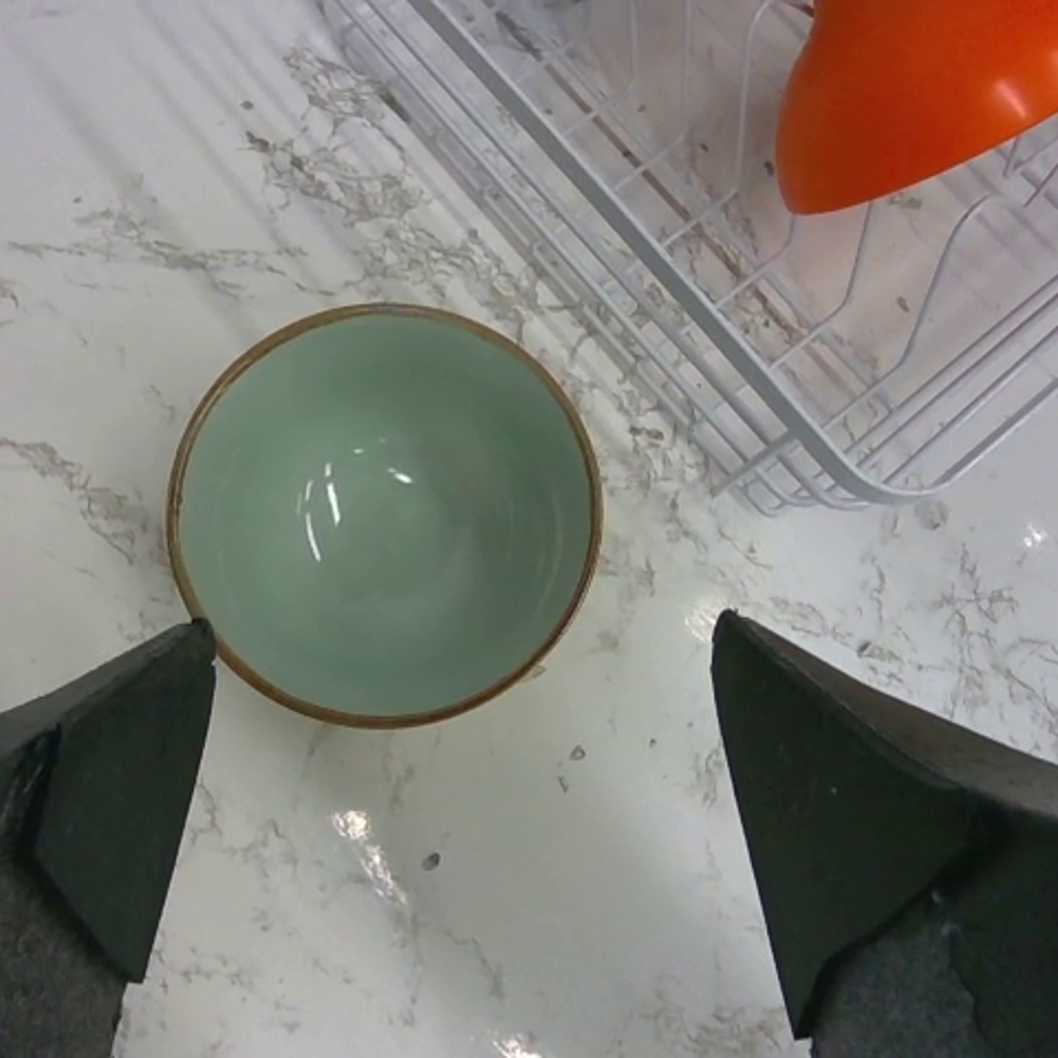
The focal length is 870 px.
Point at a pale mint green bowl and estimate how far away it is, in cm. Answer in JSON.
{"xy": [386, 514], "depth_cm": 28.7}
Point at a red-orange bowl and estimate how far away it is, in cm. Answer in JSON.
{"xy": [944, 91], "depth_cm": 23.5}
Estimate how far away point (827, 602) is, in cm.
32.0
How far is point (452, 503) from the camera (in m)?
0.283
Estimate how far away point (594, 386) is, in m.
0.336
